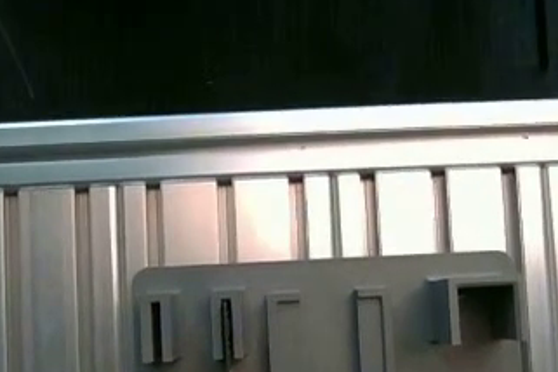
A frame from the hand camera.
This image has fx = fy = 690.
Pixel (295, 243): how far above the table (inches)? around 0.0 inches
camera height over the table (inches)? around 15.0 inches
